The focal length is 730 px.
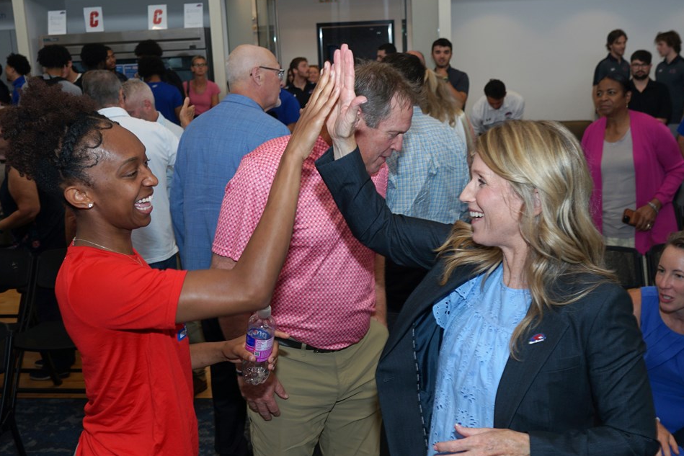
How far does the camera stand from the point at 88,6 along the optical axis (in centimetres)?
997

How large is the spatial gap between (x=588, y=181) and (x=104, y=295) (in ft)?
3.38

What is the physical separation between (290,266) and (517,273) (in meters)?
0.76

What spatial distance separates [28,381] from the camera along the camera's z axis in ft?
15.0

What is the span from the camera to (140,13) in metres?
9.95

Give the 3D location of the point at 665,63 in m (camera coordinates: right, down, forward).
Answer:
(3.88, -1.97, 8.86)

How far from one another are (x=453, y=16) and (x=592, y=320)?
925 centimetres

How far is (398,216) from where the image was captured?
1.85 metres

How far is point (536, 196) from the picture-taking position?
5.02ft

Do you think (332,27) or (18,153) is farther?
(332,27)

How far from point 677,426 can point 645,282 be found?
1.11 metres

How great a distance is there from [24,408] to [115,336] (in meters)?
3.05

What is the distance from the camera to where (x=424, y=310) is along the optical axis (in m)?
1.69

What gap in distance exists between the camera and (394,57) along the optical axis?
10.8 ft

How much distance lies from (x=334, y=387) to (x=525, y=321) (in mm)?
887

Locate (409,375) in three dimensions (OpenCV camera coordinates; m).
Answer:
(0.16, 0.35, 1.73)

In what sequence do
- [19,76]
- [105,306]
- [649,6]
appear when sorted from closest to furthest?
[105,306] → [19,76] → [649,6]

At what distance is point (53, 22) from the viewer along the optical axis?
961 cm

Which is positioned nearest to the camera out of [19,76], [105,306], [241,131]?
[105,306]

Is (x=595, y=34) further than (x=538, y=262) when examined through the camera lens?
Yes

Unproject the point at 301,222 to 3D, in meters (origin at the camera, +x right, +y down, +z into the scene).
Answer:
(-0.12, -0.02, 2.10)

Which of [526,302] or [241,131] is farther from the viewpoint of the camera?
[241,131]

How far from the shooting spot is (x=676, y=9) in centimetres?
988
